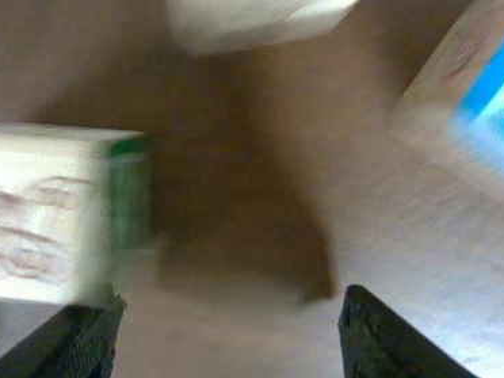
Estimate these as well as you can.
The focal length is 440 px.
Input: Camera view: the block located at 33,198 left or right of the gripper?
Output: left
